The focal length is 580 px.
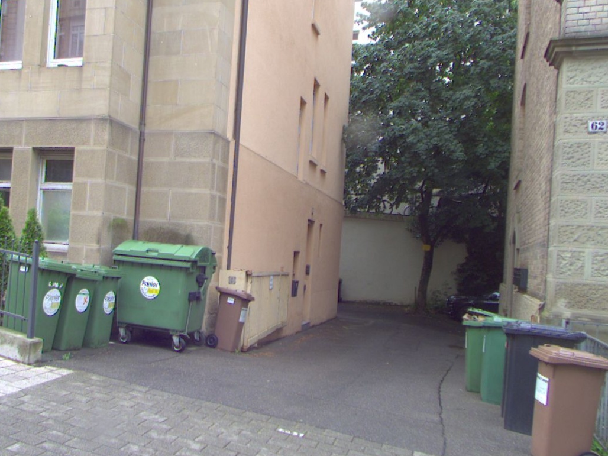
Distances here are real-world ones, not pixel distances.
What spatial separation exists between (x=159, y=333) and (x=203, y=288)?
0.92 meters

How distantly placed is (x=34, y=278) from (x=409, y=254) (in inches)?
904

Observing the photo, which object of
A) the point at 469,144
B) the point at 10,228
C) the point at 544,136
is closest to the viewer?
the point at 10,228

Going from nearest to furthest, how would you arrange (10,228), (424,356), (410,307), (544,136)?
(10,228) < (544,136) < (424,356) < (410,307)

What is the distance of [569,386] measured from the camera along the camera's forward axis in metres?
4.93

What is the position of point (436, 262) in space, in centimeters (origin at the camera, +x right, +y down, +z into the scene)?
(579, 149, 2717)

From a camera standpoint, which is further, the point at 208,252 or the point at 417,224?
the point at 417,224

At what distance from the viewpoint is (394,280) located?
1084 inches

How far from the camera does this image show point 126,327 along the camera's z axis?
26.3 feet

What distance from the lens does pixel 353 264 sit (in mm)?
27978

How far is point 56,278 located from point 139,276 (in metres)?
1.75

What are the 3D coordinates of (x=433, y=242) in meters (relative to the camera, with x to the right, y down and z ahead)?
(4.88, 0.56, 23.48)

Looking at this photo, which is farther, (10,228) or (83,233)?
(83,233)

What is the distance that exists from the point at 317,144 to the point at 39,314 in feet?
36.7

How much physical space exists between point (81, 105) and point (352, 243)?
20.6m

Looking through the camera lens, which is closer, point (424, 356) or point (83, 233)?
point (83, 233)

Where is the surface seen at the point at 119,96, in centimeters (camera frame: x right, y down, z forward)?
(-276, -190, 850)

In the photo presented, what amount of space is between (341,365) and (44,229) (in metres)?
5.05

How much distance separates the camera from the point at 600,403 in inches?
194

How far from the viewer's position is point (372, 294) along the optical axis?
1091 inches

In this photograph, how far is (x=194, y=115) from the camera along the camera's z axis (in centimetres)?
905

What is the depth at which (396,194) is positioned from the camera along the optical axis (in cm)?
2647

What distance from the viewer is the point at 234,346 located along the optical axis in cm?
869
